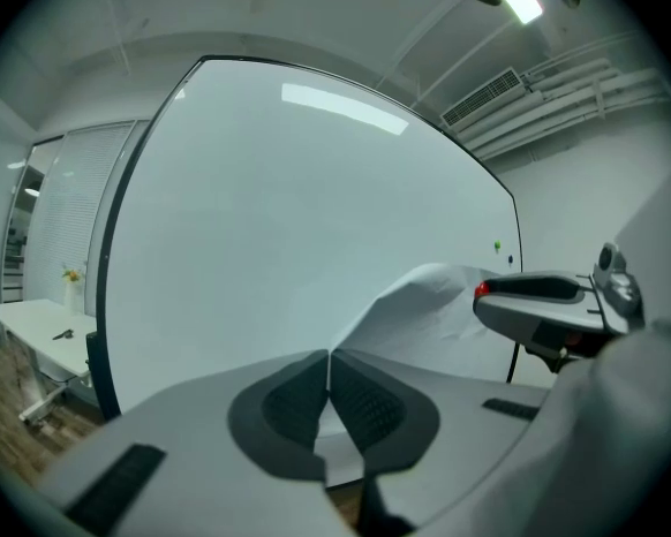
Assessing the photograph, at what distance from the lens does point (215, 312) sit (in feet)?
0.580

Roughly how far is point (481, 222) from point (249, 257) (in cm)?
56.7

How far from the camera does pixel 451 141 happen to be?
0.400 meters

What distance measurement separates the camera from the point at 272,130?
21.7cm

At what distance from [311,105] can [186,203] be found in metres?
0.271

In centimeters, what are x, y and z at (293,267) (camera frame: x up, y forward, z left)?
(0.1, 21.5, 5.3)

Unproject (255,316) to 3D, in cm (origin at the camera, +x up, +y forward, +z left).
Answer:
(-5.8, 19.3, 9.6)

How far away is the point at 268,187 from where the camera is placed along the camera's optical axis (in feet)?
0.694

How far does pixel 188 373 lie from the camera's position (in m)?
0.157

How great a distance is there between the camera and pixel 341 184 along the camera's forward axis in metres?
0.251

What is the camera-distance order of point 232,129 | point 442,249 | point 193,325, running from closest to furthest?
point 193,325, point 232,129, point 442,249

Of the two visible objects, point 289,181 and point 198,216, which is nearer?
point 198,216

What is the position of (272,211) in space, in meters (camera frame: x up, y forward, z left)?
(0.075, 0.212, 0.081)

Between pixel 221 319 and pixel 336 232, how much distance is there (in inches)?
7.34

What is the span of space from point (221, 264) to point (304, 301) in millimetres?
112

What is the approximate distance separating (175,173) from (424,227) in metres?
0.415

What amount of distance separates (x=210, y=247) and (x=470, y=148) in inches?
91.04

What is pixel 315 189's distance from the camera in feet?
0.771

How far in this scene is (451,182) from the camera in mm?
364

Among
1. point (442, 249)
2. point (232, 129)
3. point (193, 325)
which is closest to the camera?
point (193, 325)

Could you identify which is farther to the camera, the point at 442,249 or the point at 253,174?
the point at 442,249

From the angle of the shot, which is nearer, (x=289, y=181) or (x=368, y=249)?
(x=289, y=181)

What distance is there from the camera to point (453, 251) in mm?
338
